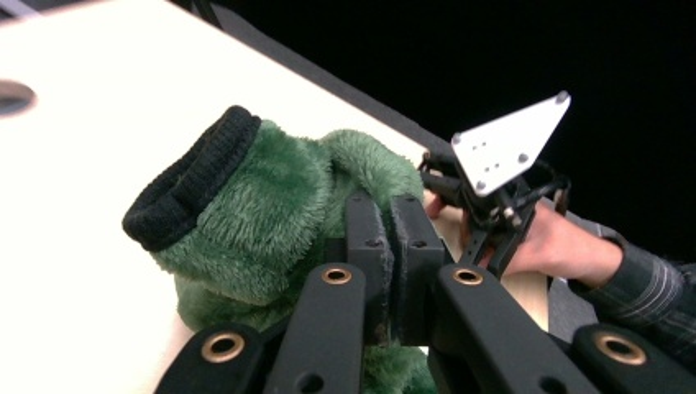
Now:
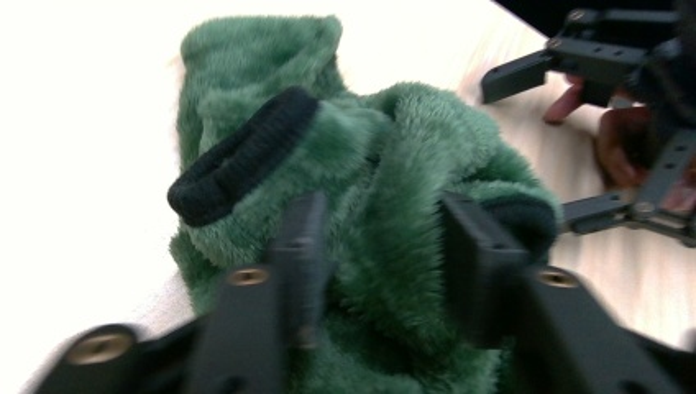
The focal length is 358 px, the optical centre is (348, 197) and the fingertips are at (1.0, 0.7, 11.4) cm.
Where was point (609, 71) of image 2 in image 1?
[446, 191]
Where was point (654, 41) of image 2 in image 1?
[461, 177]
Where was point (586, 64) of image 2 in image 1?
[434, 186]
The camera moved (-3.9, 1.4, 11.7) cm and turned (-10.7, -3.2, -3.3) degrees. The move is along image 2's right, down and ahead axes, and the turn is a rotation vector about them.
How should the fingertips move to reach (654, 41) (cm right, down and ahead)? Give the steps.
Match in image 1: (461, 177)
Lens distortion: small
With the camera's turn undone = (461, 177) rotated by (10.7, 3.2, 3.3) degrees = (490, 115)
Parallax in x = 490 - 654 = -164 px
Pixels from centre = 490 - 348 = 142 px
Depth = (focal length * move right - pixels from centre * move ahead) / parallax = (358 * (-3.9) - 142 * 11.7) / (-164) = (-1396.2 - 1661.4) / (-164) = -3057.6 / (-164) = 18.6 cm
Right of the camera: about 16.1 cm
Down from the camera: about -8.2 cm
From the fingertips = (right, down, depth) - fingertips = (16.1, -8.2, 18.6) - (1.0, 0.7, 11.4) = (15.1, -8.9, 7.2) cm
Would the fingertips close on that exact spot? no
